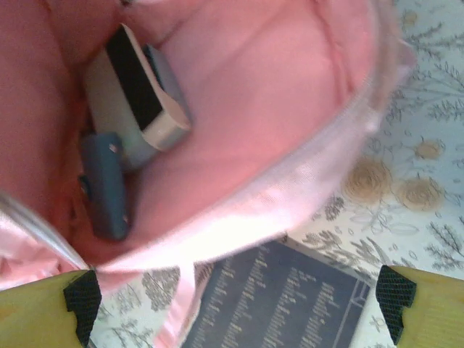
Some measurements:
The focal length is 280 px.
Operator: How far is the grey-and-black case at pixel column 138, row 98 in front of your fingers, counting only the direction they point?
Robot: 7.6 inches.
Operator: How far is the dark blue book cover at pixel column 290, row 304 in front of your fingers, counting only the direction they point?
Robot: 4.0 inches.
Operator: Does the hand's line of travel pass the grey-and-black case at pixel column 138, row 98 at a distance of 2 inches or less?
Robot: No.
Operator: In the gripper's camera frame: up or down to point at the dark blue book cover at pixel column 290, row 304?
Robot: Down.
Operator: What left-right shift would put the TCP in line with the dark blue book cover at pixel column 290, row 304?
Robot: Right by 1.9 inches.
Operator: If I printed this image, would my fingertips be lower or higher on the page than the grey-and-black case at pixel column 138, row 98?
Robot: Lower.
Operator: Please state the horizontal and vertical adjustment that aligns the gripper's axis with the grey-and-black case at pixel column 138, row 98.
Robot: Left by 3.4 inches and up by 1.0 inches.
